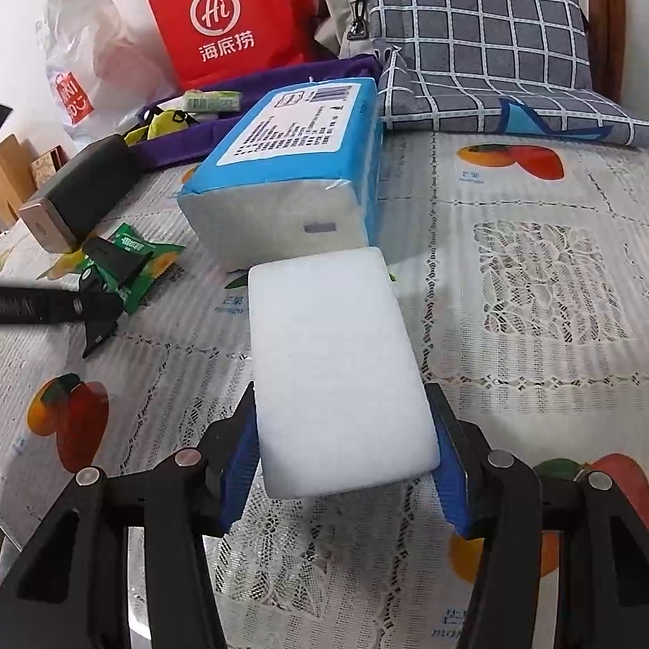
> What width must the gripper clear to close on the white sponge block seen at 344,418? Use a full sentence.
The white sponge block seen at 344,418 has a width of 4.8 centimeters.
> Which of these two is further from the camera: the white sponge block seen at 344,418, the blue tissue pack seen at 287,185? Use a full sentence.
In terms of distance to the camera, between the white sponge block seen at 344,418 and the blue tissue pack seen at 287,185 the larger belongs to the blue tissue pack.
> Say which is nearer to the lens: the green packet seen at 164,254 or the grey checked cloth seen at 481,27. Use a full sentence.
Between the green packet seen at 164,254 and the grey checked cloth seen at 481,27, the one that comes first in depth is the green packet.
